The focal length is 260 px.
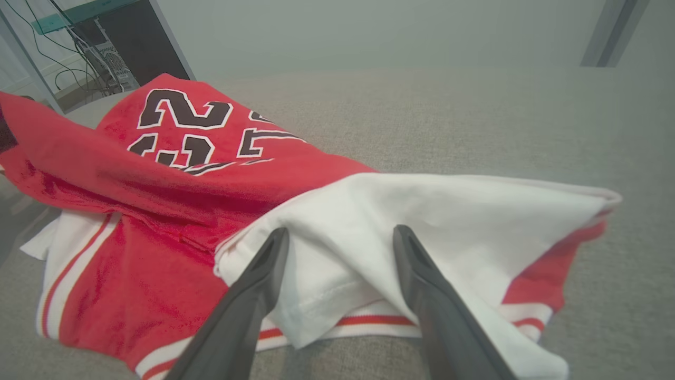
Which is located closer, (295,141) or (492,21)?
(295,141)

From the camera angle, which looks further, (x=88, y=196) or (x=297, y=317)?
(x=88, y=196)

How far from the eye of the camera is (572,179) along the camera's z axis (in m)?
0.141

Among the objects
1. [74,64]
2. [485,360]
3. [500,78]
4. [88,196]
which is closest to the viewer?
[485,360]

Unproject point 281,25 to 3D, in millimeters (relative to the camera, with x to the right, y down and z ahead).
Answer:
(-118, -353, 558)

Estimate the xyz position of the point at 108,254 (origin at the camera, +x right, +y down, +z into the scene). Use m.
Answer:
(-0.127, 0.036, 0.141)

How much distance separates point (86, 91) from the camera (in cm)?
125.6

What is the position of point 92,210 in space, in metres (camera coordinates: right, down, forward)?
(-0.154, 0.014, 0.160)

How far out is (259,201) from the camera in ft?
0.448

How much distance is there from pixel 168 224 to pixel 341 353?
4.56 inches

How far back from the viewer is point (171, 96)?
0.217m

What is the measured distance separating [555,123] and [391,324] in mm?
183

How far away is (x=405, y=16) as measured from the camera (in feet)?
1.599

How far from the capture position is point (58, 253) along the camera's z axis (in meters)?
0.143

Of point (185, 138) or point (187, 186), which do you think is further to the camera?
point (185, 138)

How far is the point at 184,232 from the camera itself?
0.143 metres

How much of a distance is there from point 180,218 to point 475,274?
0.490 feet

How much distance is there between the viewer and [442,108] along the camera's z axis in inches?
8.43

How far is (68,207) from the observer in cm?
16.0

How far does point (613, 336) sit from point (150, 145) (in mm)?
283

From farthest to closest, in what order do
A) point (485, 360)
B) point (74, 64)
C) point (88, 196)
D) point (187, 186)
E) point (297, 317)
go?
point (74, 64), point (88, 196), point (187, 186), point (297, 317), point (485, 360)

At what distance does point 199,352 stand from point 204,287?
73 millimetres

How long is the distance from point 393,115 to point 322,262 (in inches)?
6.02
